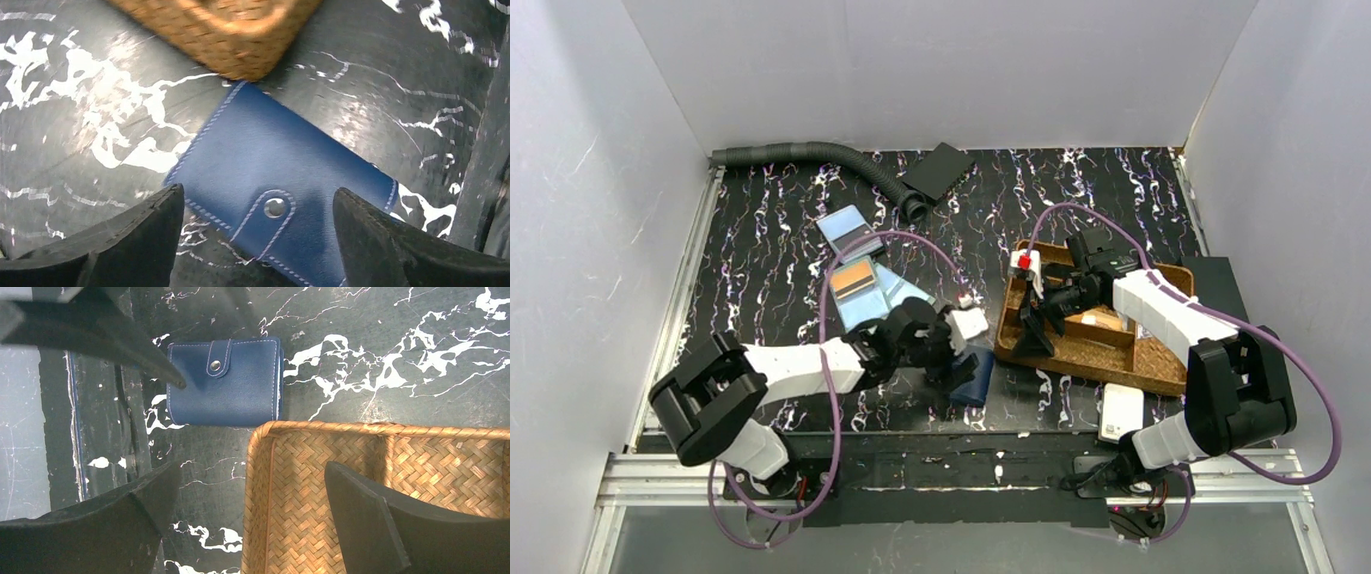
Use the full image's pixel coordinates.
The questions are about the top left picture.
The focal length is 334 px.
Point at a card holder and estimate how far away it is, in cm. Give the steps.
Pixel: (281, 173)
Edge pixels: (244, 251), (323, 133)
Apparent span = √((323 - 244)² + (251 - 133)²) = 142 px
Actual span ≈ 7.4 cm
Depth = focal length × actual span / apparent span = 334 × 7.4 / 142 = 17.4 cm
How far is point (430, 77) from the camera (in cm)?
20.6
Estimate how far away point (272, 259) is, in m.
0.162
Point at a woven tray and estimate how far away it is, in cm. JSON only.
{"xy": [234, 11], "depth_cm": 20.1}
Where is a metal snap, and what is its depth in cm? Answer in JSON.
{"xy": [276, 208], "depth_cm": 16.3}
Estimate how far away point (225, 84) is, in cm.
19.9
